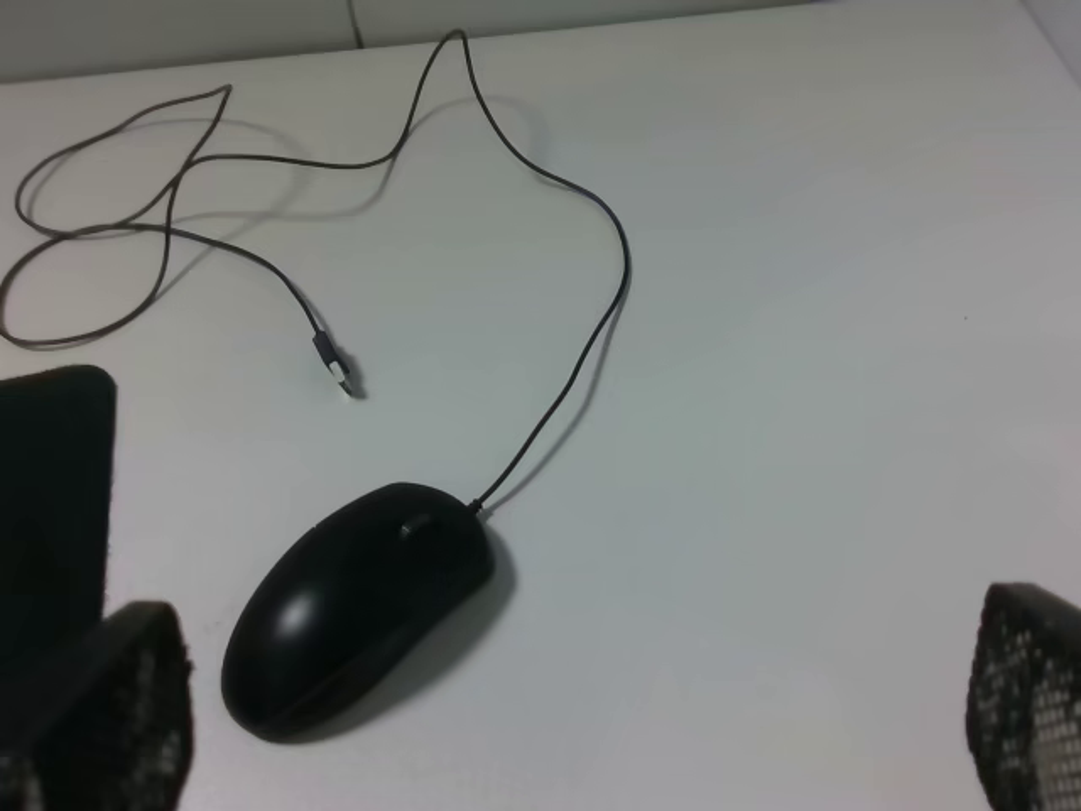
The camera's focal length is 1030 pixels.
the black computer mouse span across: 0.057 metres
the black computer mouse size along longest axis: 0.110 metres
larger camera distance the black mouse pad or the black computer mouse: the black mouse pad
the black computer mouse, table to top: 0.041 metres
